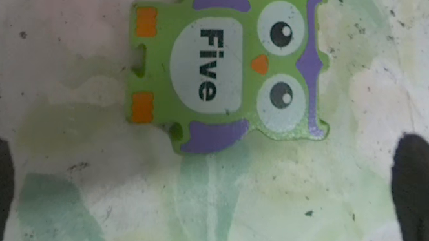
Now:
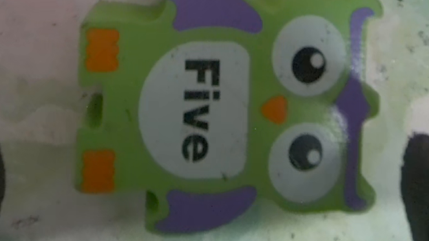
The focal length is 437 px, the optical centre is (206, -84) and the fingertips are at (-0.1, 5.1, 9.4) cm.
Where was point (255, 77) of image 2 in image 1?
[246, 42]
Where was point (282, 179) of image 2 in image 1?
[266, 114]
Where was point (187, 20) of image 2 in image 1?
[202, 3]
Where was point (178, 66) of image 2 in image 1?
[196, 34]
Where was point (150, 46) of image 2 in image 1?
[177, 20]
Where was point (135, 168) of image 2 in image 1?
[167, 105]
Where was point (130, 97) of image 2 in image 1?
[164, 55]
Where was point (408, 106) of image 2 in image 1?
[351, 78]
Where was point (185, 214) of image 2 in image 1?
[201, 139]
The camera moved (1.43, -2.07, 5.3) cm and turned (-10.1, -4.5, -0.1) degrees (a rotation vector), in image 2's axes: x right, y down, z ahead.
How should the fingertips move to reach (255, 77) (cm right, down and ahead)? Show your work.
In image 1: (246, 42)
Lens distortion: small
Without the rotation = (246, 42) rotated by (10.1, 4.5, 0.1) degrees = (279, -37)
Parallax in y = -37 − 77 = -114 px
Pixels from centre = -37 − (-84) = 47 px
Depth = (focal length × move down − pixels from centre × move ahead) / parallax = (437 × (-2.07) − 47 × 5.3) / (-114) = (-904.59 − 249.1) / (-114) = -1153.69 / (-114) = 10.1 cm
Right of the camera ≈ 1.1 cm
Down from the camera ≈ 3.5 cm
Offset = (right, down, depth) − fingertips = (1.1, 3.5, 10.1) − (-0.1, 5.1, 9.4) = (1.2, -1.6, 0.7) cm
Would the fingertips close on that exact spot? maybe
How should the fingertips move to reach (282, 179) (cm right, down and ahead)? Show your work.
In image 1: (266, 114)
Lens distortion: small
Without the rotation = (266, 114) rotated by (10.1, 4.5, 0.1) degrees = (296, 29)
Parallax in y = 29 − 179 = -150 px
Pixels from centre = 29 − (-84) = 113 px
Depth = (focal length × move down − pixels from centre × move ahead) / parallax = (437 × (-2.07) − 113 × 5.3) / (-150) = (-904.59 − 598.9) / (-150) = -1503.49 / (-150) = 10.0 cm
Right of the camera ≈ 1.8 cm
Down from the camera ≈ 5.7 cm
Offset = (right, down, depth) − fingertips = (1.8, 5.7, 10.0) − (-0.1, 5.1, 9.4) = (1.9, 0.6, 0.6) cm
Would the fingertips close on that exact spot? yes
